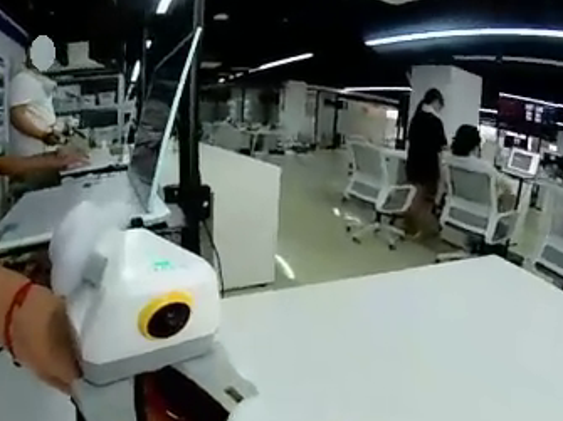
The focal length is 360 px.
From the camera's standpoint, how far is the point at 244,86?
18.314 feet

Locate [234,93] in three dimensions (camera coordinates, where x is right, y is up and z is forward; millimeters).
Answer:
(-742, 1947, 5576)

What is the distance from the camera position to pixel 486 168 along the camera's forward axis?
91.51 inches

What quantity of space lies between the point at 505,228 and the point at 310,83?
4097mm

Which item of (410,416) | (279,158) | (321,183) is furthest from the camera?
(279,158)

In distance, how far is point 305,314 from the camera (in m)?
0.504

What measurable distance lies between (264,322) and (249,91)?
5.601 m

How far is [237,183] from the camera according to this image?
1.985 meters

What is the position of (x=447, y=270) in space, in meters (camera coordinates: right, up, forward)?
(0.365, -0.120, 0.710)

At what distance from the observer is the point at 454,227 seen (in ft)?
8.703

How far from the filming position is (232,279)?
211.7 centimetres

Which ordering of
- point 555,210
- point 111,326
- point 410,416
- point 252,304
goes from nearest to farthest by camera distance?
point 111,326 → point 410,416 → point 252,304 → point 555,210

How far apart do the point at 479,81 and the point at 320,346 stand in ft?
20.874

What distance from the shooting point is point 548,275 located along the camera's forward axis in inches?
71.24

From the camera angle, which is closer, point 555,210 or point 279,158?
point 555,210

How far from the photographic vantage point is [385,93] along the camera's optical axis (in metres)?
5.768

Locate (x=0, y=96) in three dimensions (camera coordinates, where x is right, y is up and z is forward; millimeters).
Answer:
(-3044, 1452, 2894)

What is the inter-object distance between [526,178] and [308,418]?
140.90 inches

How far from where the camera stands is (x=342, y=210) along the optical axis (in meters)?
4.154

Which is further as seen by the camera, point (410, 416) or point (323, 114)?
point (323, 114)

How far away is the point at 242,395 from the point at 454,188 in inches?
113.43

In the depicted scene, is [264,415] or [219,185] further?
[219,185]

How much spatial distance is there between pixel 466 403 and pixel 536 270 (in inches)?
86.34
